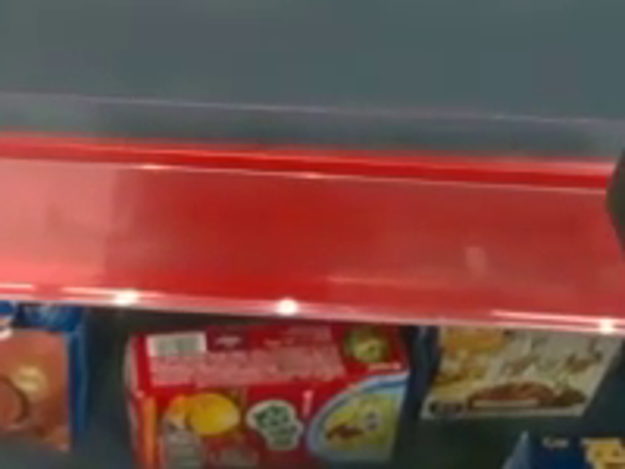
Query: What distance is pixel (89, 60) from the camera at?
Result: I'd say 0.218m.
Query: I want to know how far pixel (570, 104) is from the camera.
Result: Roughly 0.229m from the viewpoint.
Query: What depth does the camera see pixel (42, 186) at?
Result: About 0.209m from the camera.
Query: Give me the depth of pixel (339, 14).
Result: It's 0.239m away.
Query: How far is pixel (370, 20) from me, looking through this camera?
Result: About 0.238m.
